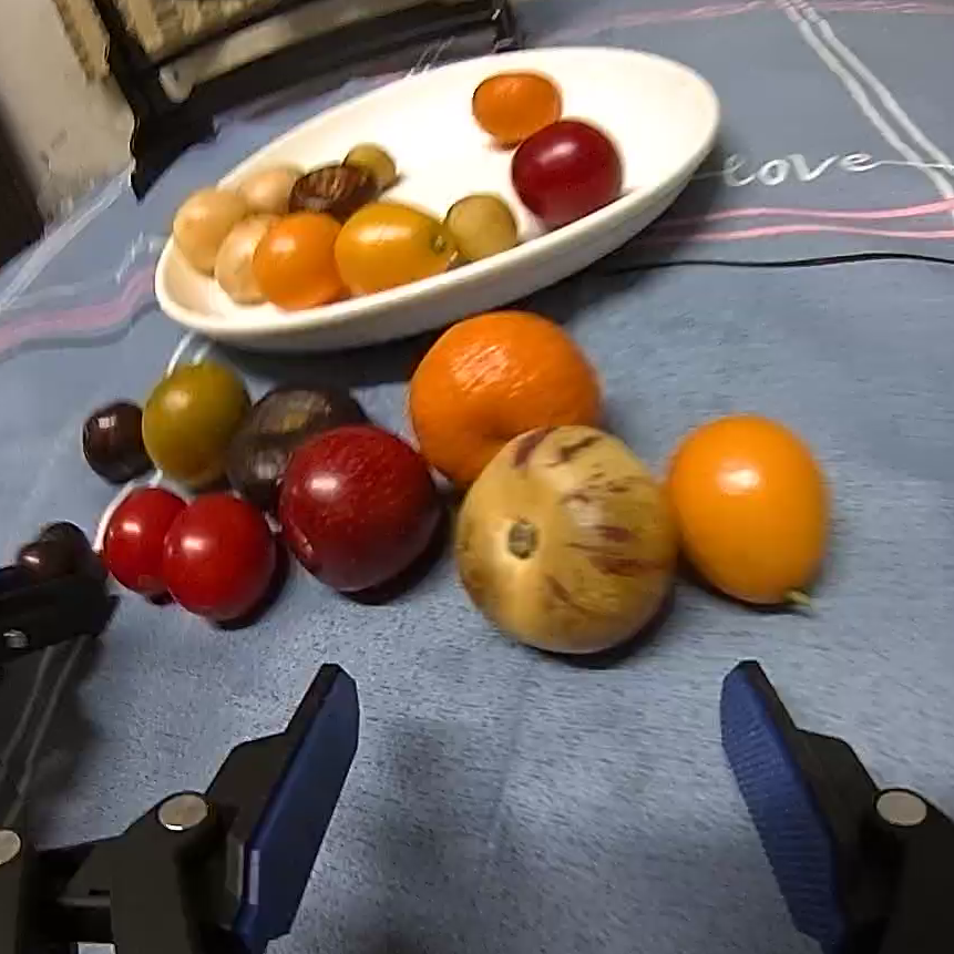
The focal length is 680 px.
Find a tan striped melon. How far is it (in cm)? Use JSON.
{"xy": [567, 541], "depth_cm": 12.1}
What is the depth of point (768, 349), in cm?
18.4
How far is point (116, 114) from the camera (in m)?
1.10
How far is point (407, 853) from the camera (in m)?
0.12
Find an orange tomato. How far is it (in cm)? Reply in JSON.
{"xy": [748, 506], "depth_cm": 12.5}
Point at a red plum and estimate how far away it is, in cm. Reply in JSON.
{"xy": [361, 506], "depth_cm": 14.4}
